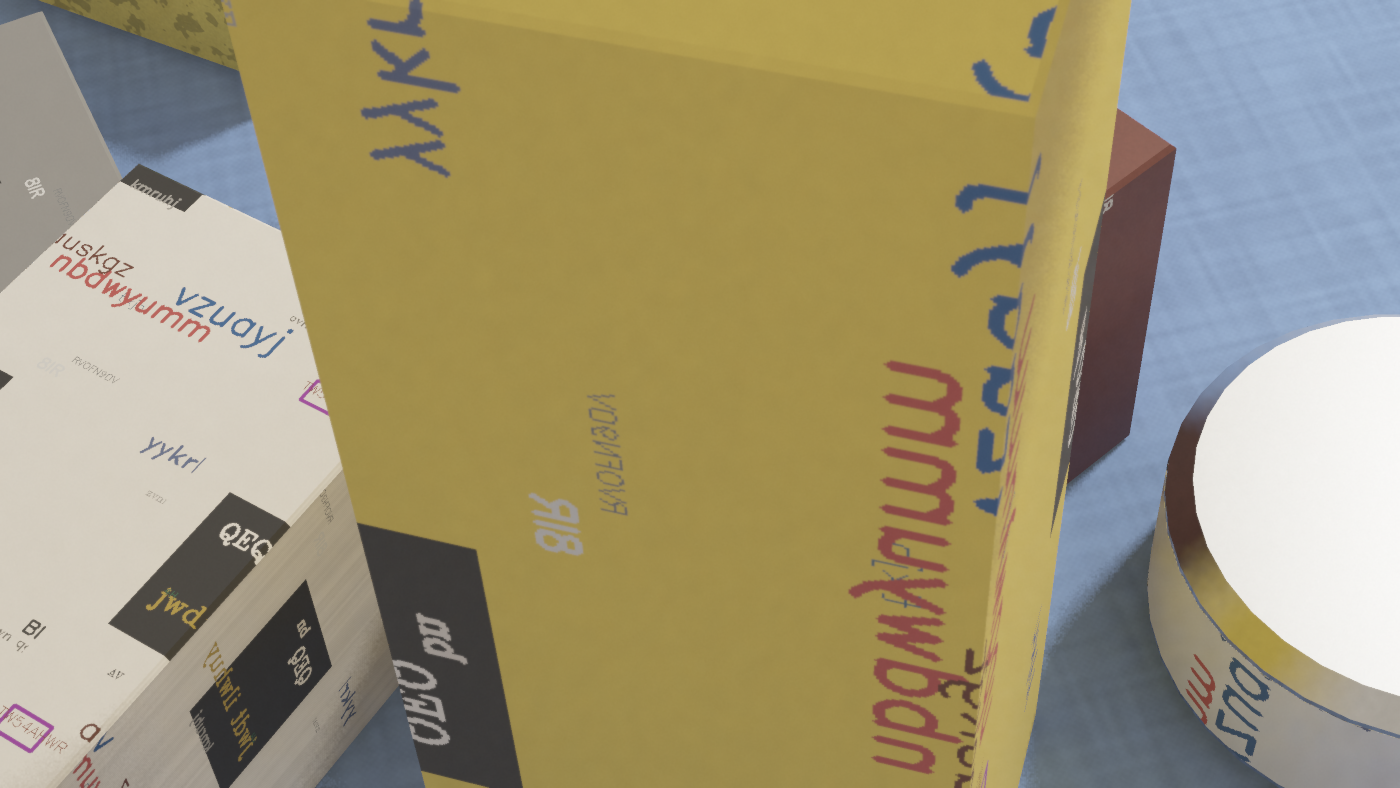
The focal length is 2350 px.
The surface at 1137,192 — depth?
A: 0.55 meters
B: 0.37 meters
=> B: 0.37 meters
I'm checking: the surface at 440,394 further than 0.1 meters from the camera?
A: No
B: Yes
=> B: Yes
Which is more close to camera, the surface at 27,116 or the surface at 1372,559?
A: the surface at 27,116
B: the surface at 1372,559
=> B: the surface at 1372,559
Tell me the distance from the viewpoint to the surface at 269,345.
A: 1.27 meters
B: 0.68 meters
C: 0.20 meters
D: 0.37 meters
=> D: 0.37 meters
